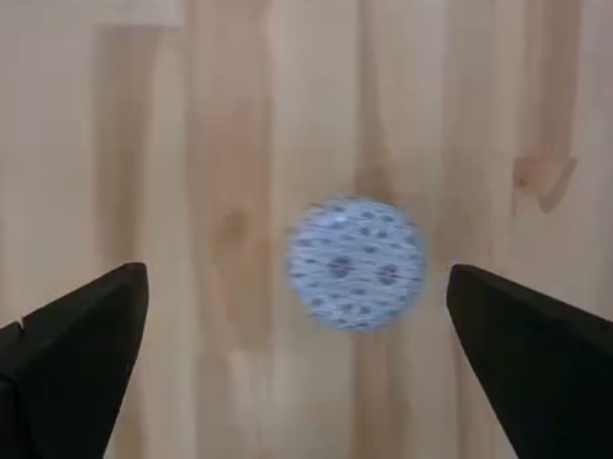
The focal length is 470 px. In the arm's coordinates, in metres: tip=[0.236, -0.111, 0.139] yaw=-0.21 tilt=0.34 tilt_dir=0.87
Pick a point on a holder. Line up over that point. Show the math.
Holder: pixel (355, 263)
Spot straight below the gripper: (235, 223)
Gap right in the image ≈ 0.052 m
Gap up in the image ≈ -0.017 m
Image right, in the arm's axes = (cos(yaw), sin(yaw)) = (cos(-0.21), sin(-0.21)) = (0.978, -0.208)
Image up, in the arm's axes = (-sin(yaw), cos(yaw)) = (0.208, 0.978)
Move = gap right × image right + gap up × image up = 0.052 × (0.978, -0.208) + (-0.017) × (0.208, 0.978) = (0.047, -0.027) m
New position = tip + move = (0.236, -0.111) + (0.047, -0.027) = (0.283, -0.138) m
Length of the move = √(0.047² + (-0.027)²) = 0.054 m
Lined up before moving (within 0.02 m)? 0.054 ≥ 0.02, so no
